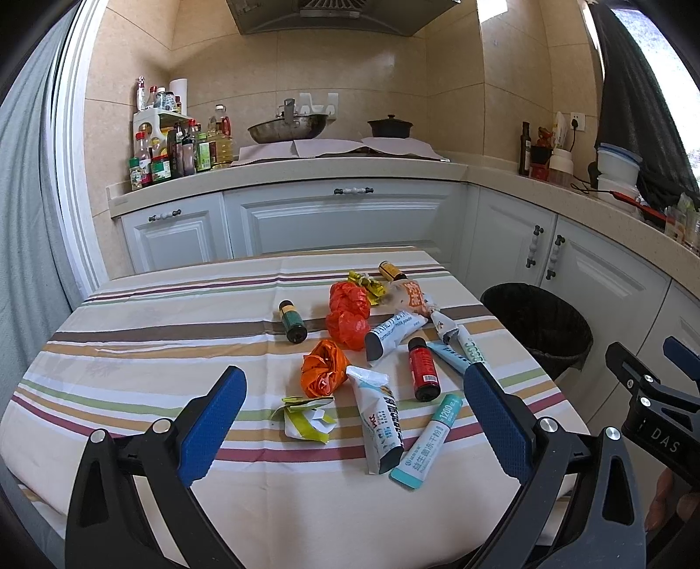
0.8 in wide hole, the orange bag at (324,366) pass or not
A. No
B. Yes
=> A
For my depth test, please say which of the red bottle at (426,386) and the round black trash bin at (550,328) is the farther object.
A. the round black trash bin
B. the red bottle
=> A
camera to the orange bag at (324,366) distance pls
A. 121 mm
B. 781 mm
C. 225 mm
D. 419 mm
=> C
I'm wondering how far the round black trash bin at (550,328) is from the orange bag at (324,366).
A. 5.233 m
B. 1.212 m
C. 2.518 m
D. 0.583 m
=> D
